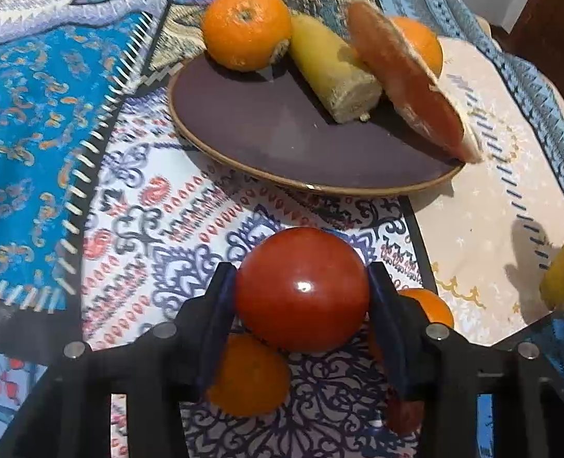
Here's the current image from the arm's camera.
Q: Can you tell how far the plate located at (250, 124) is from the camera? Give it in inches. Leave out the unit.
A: 6.8
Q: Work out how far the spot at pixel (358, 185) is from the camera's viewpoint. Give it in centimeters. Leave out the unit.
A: 13.3
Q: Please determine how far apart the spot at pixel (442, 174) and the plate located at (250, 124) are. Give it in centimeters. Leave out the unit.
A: 10.7
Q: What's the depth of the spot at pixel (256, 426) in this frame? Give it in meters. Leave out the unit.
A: 0.115
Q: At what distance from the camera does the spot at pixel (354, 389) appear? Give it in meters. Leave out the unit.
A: 0.124
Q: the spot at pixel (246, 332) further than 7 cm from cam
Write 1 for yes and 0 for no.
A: 1
